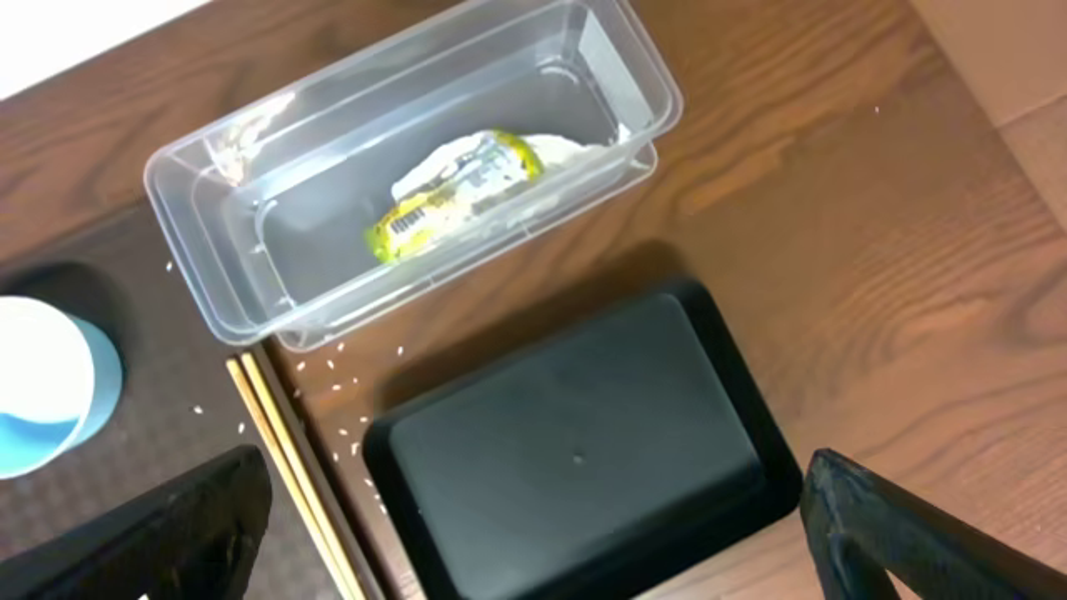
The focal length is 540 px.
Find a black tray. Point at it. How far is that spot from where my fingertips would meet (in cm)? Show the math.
Where the fingertips would meet: pixel (527, 495), depth ≈ 9.5 cm
Black tray: pixel (587, 465), depth ≈ 40.6 cm
Forward = object depth - fingertip depth = 40.6 - 9.5 = 31.1 cm
Right of the fingertips ≈ 4.5 cm
Down from the fingertips ≈ 9.2 cm
Total distance = sqrt(forward^2 + right^2 + down^2) = sqrt(31.1^2 + 4.5^2 + 9.2^2) = 32.7 cm
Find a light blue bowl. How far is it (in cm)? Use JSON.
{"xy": [35, 442], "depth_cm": 38.8}
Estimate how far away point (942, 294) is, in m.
0.431
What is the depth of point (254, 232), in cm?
41.6
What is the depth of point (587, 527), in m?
0.401
